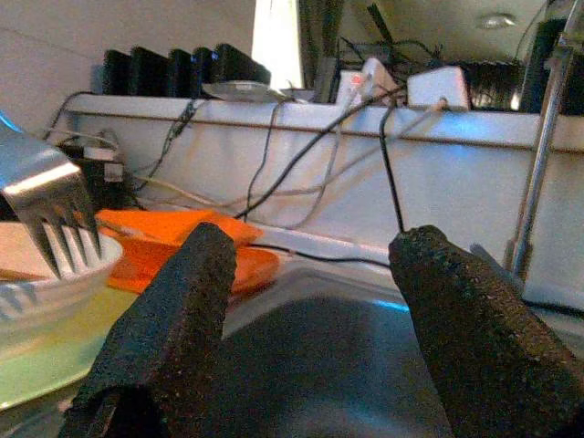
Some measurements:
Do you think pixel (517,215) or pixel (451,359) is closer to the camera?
Pixel (451,359)
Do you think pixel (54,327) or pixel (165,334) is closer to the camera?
Pixel (165,334)
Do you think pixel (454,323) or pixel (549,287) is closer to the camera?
Pixel (454,323)
